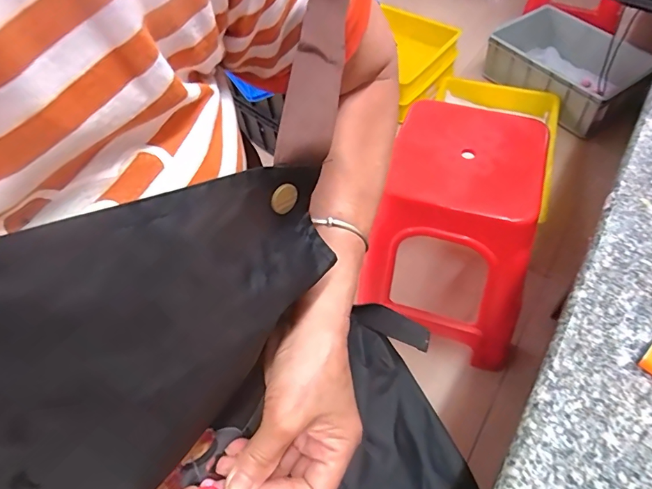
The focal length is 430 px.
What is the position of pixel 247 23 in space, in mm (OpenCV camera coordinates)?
(-32, -95, 188)

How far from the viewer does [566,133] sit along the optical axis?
1368mm

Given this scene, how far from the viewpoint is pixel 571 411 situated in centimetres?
24.9

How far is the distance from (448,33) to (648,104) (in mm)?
1275

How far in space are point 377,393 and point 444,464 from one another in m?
0.088

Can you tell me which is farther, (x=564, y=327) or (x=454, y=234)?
(x=454, y=234)

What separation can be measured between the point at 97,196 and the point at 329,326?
15.0cm

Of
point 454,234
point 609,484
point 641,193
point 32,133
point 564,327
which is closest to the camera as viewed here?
point 32,133

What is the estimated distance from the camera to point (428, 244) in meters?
1.112

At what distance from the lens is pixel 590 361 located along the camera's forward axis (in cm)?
26.5

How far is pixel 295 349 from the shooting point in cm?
25.9

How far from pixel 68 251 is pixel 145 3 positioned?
83 millimetres

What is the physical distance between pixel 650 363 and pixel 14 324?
1.070 ft

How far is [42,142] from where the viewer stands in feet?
0.450

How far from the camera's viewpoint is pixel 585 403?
0.251 m

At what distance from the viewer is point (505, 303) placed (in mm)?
788

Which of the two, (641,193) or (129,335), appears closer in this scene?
(129,335)

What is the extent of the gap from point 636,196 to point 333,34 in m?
0.296

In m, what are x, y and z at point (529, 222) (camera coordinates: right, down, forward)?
(0.323, -0.035, 0.633)

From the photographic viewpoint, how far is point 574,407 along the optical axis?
0.820 ft

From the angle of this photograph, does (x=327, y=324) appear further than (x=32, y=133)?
Yes

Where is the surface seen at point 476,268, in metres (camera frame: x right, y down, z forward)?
(0.386, 0.061, 1.040)

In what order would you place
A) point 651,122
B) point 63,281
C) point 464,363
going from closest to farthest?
point 63,281
point 651,122
point 464,363
